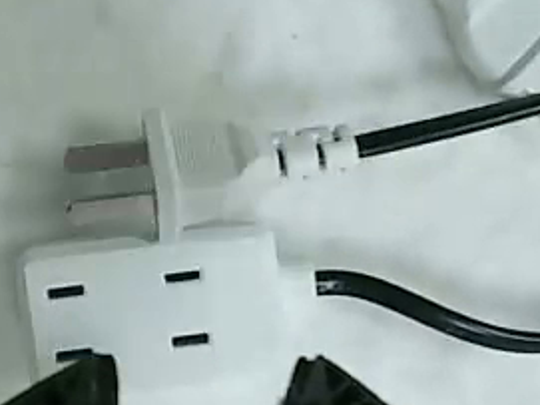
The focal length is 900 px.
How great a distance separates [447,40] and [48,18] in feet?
0.259

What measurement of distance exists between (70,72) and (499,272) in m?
0.095

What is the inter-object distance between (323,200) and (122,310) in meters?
0.047

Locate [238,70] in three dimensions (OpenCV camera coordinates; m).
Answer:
(-0.006, -0.026, 0.182)

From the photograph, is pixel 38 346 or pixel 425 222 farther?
pixel 425 222

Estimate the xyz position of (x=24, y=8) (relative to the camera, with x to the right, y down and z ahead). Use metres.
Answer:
(-0.049, -0.038, 0.177)

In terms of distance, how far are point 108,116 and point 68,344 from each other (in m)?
0.047

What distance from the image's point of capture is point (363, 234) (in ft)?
0.606

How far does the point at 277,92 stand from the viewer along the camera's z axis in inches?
7.18

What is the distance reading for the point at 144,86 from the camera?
7.09 inches

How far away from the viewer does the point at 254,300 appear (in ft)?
0.550

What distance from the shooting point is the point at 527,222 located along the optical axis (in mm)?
187

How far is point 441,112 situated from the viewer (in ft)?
0.608

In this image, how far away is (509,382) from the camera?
0.188 m

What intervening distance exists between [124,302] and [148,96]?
4.3cm

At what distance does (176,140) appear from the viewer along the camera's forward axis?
0.579 feet

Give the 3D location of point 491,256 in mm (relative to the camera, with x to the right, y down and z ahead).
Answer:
(44, 11, 187)

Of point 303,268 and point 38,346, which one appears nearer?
point 38,346

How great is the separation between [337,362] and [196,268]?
40 millimetres

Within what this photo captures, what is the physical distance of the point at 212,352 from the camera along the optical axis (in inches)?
6.52
